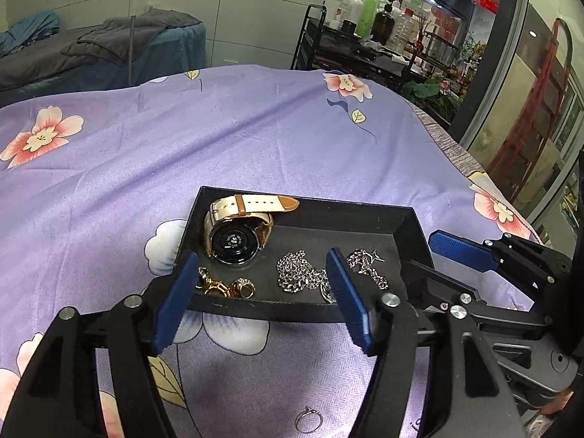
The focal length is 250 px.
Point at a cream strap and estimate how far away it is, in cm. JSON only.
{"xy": [237, 205], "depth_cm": 16.9}
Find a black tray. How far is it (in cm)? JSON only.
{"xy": [319, 225], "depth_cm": 22.5}
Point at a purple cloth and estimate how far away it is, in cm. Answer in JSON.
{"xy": [62, 225], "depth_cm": 17.7}
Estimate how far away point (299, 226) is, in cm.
22.7
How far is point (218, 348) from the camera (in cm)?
14.8
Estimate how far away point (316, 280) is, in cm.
19.2
